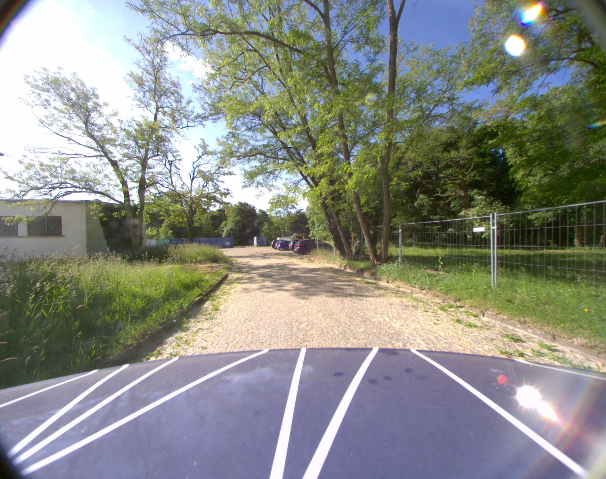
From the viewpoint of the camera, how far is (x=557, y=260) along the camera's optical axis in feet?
31.8

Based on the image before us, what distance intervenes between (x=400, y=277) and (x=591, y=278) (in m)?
6.23

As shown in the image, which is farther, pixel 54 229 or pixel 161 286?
pixel 54 229

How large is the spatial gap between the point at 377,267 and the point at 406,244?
73.2 ft

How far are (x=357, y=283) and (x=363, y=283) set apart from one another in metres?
0.24

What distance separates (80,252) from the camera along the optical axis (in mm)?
14900

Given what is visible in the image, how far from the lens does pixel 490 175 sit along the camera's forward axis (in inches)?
1011

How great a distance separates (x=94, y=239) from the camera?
1577 centimetres

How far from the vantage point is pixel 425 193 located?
34087mm

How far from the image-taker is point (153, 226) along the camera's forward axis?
203 ft

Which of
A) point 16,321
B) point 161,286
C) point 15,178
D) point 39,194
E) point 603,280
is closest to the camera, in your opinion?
point 16,321

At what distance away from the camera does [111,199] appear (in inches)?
594

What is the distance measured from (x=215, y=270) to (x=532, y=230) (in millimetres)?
29437

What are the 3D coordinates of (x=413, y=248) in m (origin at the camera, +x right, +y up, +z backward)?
(10.45, -0.68, -20.28)

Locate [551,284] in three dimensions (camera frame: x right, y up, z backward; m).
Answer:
(7.15, -1.22, -6.15)

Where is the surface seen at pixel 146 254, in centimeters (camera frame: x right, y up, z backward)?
(-1174, -92, -1583)

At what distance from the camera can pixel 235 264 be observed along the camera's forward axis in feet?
54.2

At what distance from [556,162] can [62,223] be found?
2549 centimetres

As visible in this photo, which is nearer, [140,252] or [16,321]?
[16,321]

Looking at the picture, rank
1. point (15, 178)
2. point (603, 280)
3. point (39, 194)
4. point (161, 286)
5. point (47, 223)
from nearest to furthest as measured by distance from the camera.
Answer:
point (161, 286), point (603, 280), point (15, 178), point (39, 194), point (47, 223)

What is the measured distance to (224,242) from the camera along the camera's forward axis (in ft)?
165

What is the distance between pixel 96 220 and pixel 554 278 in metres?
25.6

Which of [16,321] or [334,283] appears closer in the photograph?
[16,321]
